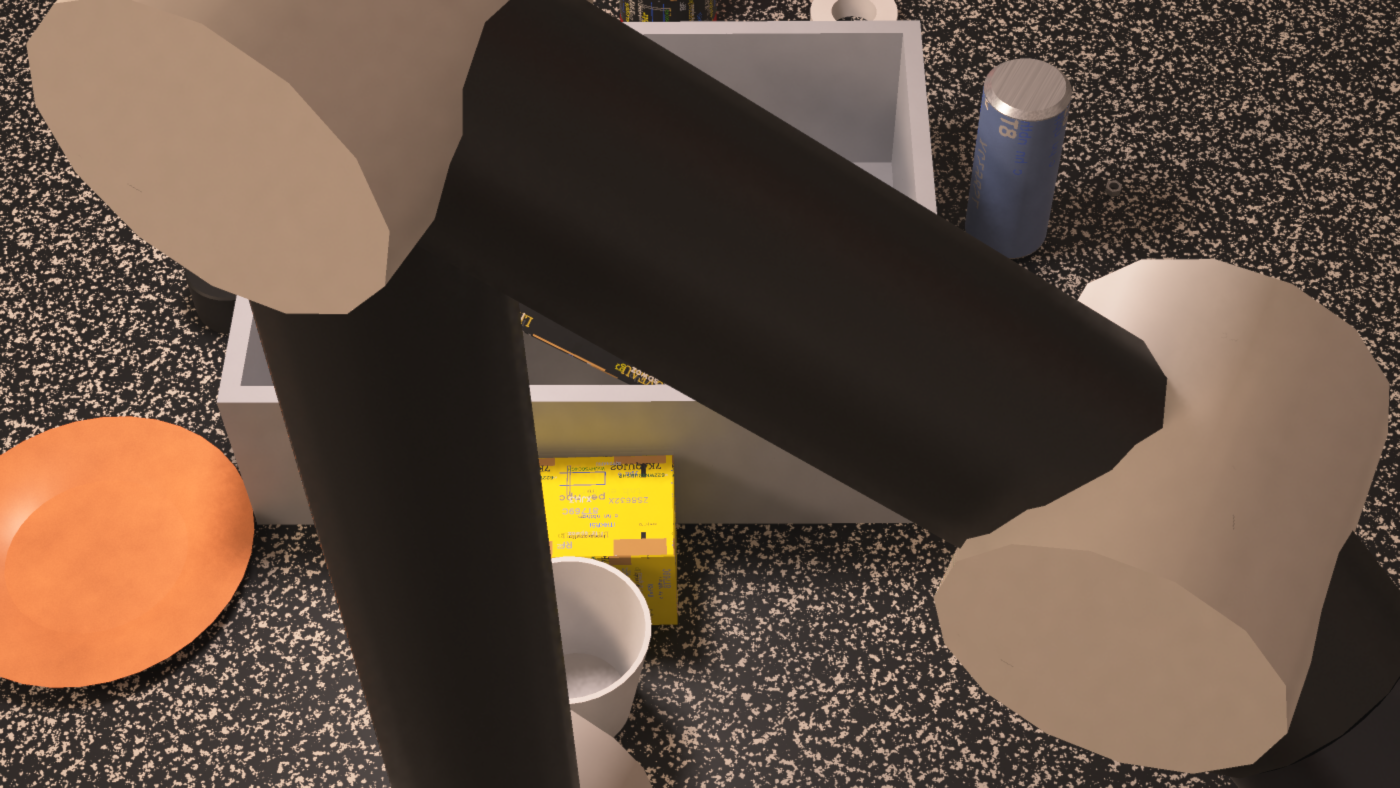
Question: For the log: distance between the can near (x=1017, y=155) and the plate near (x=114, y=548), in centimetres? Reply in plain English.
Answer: Looks like 59 centimeters.

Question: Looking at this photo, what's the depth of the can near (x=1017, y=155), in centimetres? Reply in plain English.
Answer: The depth is 124 centimeters.

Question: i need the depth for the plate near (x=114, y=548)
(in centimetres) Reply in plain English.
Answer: 119 centimeters, roughly.

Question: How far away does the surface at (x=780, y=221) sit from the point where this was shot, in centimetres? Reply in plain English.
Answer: Somewhere near 53 centimeters.

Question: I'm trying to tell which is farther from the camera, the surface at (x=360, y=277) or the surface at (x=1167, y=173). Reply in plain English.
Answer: I'd go with the surface at (x=1167, y=173).

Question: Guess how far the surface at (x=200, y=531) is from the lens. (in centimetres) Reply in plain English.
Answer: It's about 119 centimeters away.

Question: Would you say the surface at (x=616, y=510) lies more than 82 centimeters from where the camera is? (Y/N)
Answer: Y.

